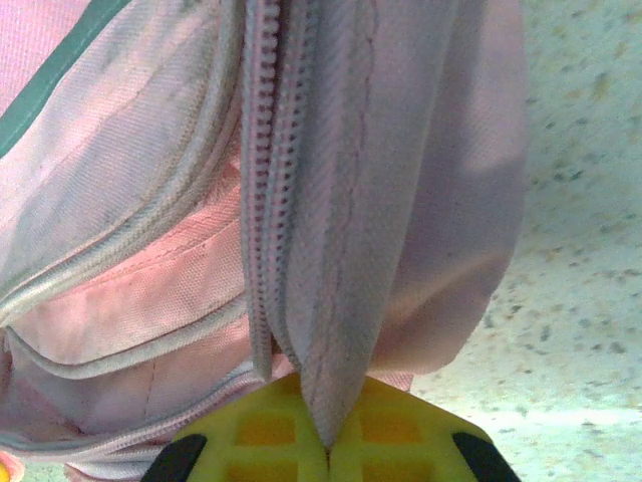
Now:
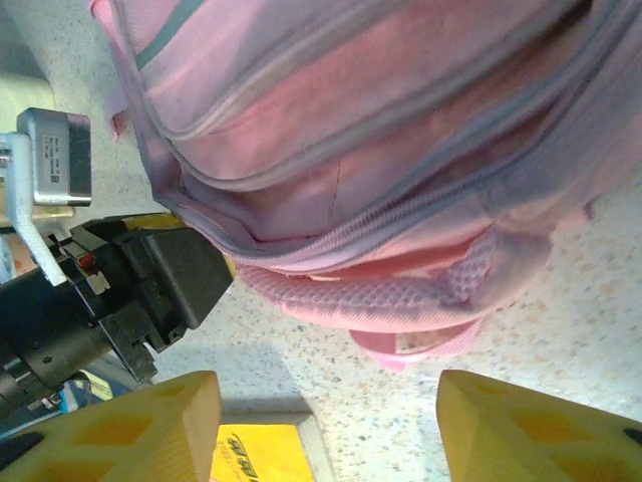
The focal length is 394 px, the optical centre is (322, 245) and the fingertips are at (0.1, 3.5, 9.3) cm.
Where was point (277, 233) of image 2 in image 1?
[101, 423]
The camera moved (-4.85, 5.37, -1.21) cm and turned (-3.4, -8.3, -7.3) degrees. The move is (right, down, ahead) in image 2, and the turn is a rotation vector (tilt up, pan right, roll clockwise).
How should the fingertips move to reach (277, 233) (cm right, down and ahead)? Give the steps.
Match in image 1: (101, 423)
Lens distortion: small
With the camera's turn undone = (101, 423) rotated by (3.4, 8.3, 7.3) degrees = (157, 361)
Shift in y = 361 - 233 = 128 px
Pixels from centre = 361 - 245 = 116 px
Depth = (focal length × move down - pixels from centre × move ahead) / shift = (394 × 5.37 - 116 × (-1.21)) / 128 = (2115.78 - (-140.36)) / 128 = 2256.14 / 128 = 17.6 cm
Right of the camera = (x - centre x) × depth / focal length = (277 - 322) × 17.6 / 394 = -2.0 cm
Down from the camera = (y - centre y) × depth / focal length = (233 - 245) × 17.6 / 394 = -0.5 cm
Offset = (right, down, depth) - fingertips = (-2.0, -0.5, 17.6) - (0.1, 3.5, 9.3) = (-2.1, -4.0, 8.3) cm
Would closing now pinch that exact spot? no
